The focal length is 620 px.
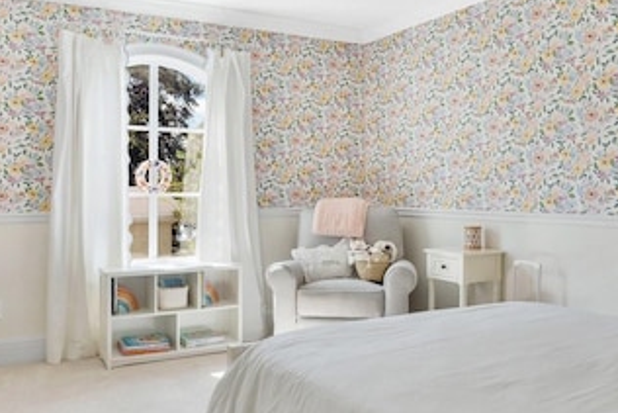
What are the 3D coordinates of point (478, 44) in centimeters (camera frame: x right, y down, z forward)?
(111, -107, 402)

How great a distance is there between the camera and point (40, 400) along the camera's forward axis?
3.30 m

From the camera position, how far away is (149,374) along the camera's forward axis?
12.3 ft

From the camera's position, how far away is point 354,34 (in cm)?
505

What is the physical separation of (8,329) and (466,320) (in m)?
3.00

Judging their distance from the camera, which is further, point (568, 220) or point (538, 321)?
point (568, 220)

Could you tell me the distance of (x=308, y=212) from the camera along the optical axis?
4679mm

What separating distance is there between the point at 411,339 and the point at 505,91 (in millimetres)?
2323

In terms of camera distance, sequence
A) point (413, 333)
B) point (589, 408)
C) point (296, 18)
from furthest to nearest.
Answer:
point (296, 18) > point (413, 333) > point (589, 408)

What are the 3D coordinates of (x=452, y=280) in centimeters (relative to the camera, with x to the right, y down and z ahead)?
(90, 46, 388)

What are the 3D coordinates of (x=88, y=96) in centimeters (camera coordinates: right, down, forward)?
(-142, -71, 403)

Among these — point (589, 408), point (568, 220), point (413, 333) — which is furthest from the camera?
point (568, 220)

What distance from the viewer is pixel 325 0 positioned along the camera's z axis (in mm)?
4280

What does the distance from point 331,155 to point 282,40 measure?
99cm

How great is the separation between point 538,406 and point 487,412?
0.43ft

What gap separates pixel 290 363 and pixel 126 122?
2857 millimetres

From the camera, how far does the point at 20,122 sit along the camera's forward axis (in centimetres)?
396

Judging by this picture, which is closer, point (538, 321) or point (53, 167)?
point (538, 321)

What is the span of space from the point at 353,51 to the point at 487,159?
66.8 inches

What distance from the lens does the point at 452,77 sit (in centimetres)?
423

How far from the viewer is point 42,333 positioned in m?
4.04

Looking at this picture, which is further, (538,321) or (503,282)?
(503,282)

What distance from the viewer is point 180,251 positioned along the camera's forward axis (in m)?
4.58
